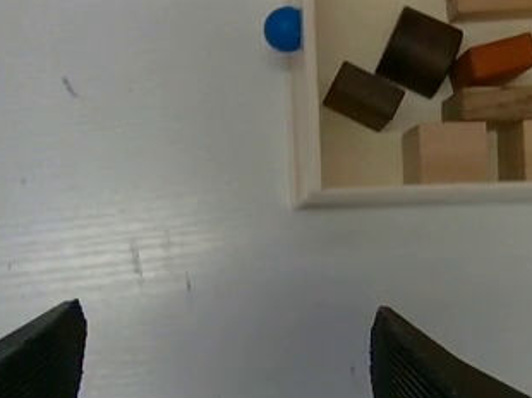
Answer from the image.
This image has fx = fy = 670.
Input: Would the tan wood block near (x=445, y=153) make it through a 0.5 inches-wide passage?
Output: No
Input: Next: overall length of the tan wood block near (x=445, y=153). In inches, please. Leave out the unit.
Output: 1.4
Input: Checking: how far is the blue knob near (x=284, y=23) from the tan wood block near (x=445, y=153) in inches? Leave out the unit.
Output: 3.5
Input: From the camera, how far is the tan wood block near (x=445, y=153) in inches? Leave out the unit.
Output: 11.4
